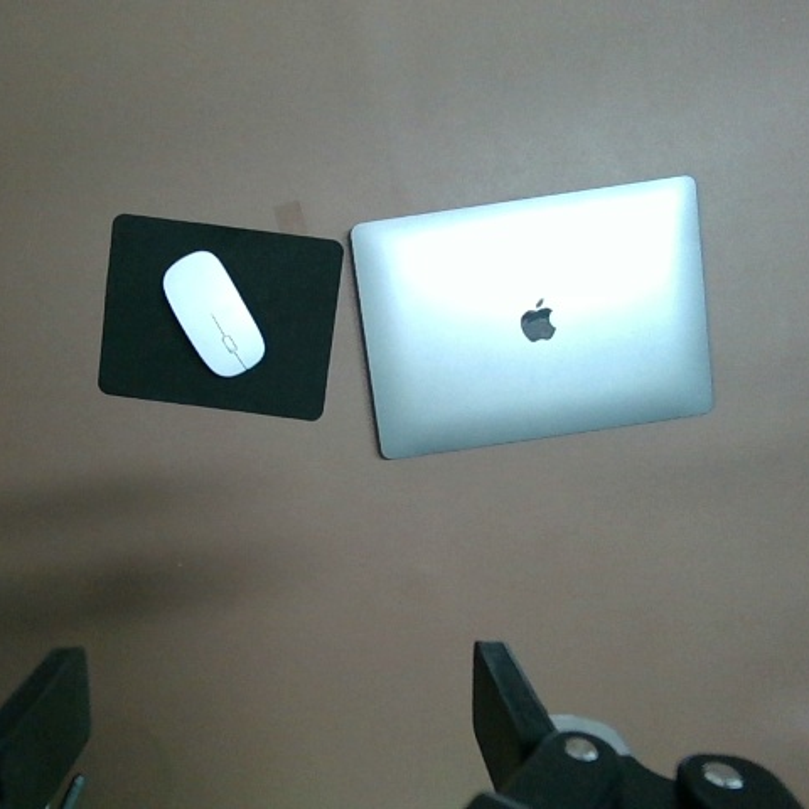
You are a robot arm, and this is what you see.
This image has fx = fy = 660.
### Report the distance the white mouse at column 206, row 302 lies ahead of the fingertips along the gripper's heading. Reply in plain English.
The forward distance from the fingertips along the gripper's axis to the white mouse at column 206, row 302 is 41.3 cm.

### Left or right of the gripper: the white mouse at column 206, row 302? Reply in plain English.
Compared with the jaws, the white mouse at column 206, row 302 is off to the left.

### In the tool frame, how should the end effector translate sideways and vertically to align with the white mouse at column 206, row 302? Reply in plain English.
In the end effector's frame, pointing the fingers straight at the white mouse at column 206, row 302 calls for a shift of 9.3 cm left and 12.1 cm up.

